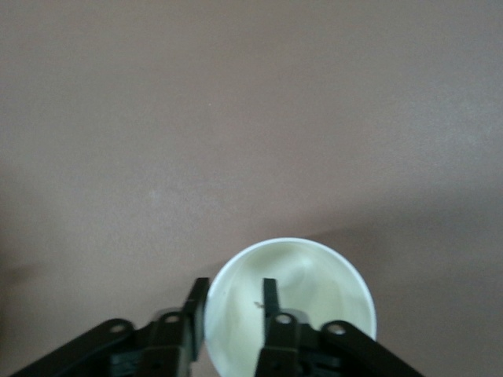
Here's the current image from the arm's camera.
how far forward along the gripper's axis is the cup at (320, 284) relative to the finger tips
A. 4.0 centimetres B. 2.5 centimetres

B

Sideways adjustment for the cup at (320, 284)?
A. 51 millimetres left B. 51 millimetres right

B

